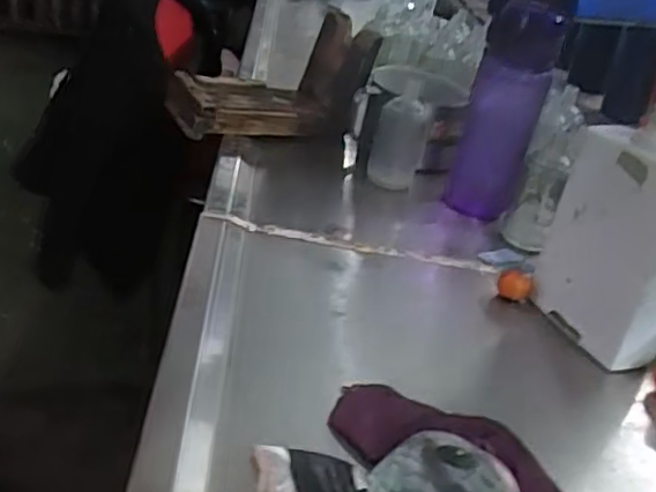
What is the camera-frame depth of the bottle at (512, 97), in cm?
79.2
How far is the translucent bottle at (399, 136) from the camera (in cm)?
84.5
